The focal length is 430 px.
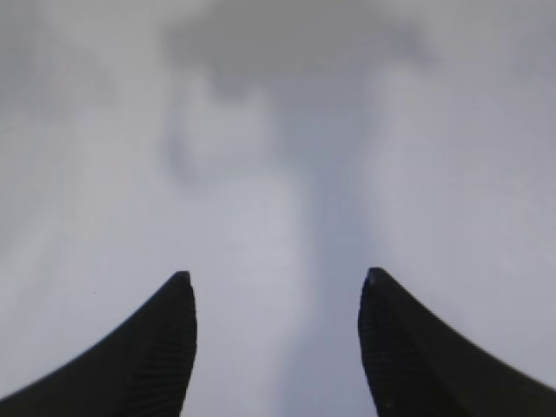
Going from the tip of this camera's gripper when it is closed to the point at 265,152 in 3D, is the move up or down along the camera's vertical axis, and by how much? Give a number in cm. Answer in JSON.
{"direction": "up", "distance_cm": 5.3}

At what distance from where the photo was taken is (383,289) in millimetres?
103

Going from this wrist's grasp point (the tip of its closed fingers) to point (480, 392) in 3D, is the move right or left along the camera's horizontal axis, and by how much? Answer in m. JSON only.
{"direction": "right", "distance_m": 0.031}

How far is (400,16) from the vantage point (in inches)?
11.09

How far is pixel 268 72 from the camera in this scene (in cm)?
28.8

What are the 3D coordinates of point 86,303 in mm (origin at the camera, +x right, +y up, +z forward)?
(-143, -83, 318)

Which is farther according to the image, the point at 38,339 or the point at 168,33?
the point at 38,339

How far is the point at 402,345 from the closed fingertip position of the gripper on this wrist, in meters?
0.044

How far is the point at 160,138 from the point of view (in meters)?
0.296

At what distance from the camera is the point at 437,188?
0.989 ft

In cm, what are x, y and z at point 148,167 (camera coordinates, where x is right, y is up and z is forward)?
(-9.3, 1.8, 30.0)

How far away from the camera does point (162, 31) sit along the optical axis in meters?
0.284

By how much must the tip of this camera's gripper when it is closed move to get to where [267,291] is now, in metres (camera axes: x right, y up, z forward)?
(-0.008, -0.048, 0.195)

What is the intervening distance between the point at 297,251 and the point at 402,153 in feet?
0.334

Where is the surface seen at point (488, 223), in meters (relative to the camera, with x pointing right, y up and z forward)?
(0.148, -0.022, 0.306)

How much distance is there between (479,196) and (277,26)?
183mm

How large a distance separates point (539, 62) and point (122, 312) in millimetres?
340

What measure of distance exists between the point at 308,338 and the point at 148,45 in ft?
0.780

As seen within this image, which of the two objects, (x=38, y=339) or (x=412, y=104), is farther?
(x=38, y=339)

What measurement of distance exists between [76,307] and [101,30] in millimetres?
198

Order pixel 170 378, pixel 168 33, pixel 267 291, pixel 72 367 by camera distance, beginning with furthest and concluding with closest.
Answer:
pixel 267 291
pixel 168 33
pixel 170 378
pixel 72 367

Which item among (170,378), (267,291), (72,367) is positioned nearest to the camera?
(72,367)

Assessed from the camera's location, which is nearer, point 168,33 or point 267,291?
point 168,33

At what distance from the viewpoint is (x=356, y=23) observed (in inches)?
11.12

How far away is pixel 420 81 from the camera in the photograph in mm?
289

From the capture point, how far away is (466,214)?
0.305 m

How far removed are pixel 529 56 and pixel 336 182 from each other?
5.97 inches
